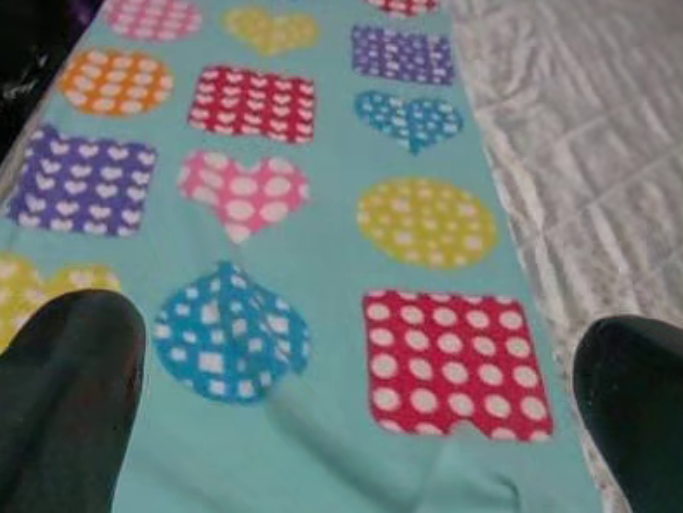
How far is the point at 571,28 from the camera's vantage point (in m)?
1.120

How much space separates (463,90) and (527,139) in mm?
117

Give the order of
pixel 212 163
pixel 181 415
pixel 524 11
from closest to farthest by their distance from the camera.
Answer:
1. pixel 181 415
2. pixel 212 163
3. pixel 524 11

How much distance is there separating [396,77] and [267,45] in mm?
168

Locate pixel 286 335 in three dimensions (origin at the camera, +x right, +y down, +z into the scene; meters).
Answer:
(-0.043, 0.063, 0.550)

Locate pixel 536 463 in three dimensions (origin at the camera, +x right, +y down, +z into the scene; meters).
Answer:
(0.137, 0.147, 0.494)

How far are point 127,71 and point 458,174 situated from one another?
0.393 metres

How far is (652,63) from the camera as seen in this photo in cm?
106.7

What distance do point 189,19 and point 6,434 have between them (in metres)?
0.936

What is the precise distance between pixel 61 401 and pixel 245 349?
1.475ft

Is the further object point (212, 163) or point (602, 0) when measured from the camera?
point (602, 0)

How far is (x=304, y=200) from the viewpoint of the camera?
2.250 feet

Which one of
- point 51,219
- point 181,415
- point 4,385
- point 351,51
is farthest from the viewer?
point 351,51

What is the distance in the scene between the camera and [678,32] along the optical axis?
1186 millimetres

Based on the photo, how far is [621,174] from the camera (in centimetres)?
81.3

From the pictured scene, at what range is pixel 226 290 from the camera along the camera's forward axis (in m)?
0.564

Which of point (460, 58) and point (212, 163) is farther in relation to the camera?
point (460, 58)

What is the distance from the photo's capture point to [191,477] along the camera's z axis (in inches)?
17.26

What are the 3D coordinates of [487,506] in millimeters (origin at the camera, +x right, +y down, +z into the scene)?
(84, 144, 398)

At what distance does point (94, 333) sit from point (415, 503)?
37.9 centimetres

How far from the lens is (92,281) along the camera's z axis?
21.96 inches

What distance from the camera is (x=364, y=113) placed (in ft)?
2.708

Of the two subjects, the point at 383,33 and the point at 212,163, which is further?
the point at 383,33
